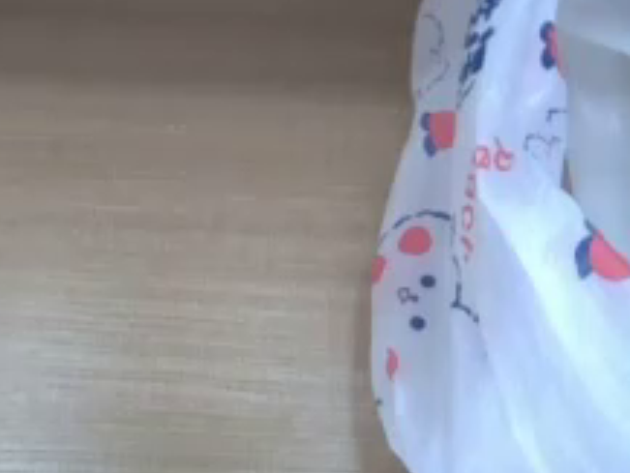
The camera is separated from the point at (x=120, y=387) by 0.427 m.
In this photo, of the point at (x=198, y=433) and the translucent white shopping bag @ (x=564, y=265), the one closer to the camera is the translucent white shopping bag @ (x=564, y=265).
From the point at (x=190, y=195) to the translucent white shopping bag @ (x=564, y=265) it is 0.219 m.
